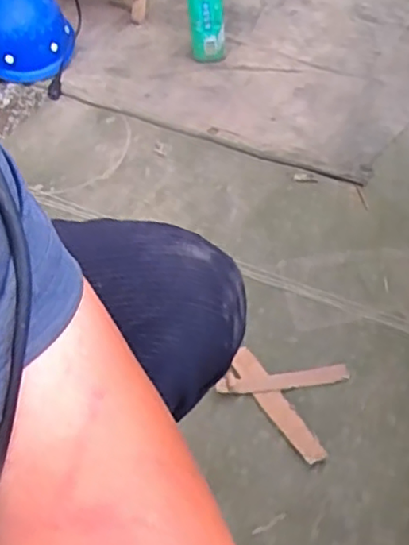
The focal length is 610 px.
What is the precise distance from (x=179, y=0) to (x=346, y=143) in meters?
0.762

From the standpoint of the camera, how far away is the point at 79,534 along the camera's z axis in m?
0.203

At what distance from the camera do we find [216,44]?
4.648ft

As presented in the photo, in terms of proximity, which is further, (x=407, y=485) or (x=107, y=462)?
(x=407, y=485)

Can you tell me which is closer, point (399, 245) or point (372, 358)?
point (372, 358)

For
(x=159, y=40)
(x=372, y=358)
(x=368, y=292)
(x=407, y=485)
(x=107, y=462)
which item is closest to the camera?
(x=107, y=462)

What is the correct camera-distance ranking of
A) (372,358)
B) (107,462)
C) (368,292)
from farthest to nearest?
(368,292), (372,358), (107,462)

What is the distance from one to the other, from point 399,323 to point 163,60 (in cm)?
91.3

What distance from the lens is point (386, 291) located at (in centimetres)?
94.2

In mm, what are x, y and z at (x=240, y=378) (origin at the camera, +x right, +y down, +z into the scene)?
(51, 148, 849)

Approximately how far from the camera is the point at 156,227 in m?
0.446

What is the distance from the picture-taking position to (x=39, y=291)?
0.207 m

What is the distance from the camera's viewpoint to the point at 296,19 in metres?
1.555

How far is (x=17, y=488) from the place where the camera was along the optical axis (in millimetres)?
211

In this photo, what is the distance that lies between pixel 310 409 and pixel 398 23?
41.35 inches

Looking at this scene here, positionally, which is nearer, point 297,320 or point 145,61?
point 297,320

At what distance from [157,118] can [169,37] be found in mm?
364

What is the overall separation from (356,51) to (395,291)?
0.697 m

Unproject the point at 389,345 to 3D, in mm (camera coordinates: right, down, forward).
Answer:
(270, 106, 873)

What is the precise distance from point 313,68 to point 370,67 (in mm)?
127

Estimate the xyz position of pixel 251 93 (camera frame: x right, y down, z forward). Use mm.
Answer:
(104, -392, 1349)

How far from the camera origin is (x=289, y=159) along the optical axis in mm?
1178

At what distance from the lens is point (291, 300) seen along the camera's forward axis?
952mm
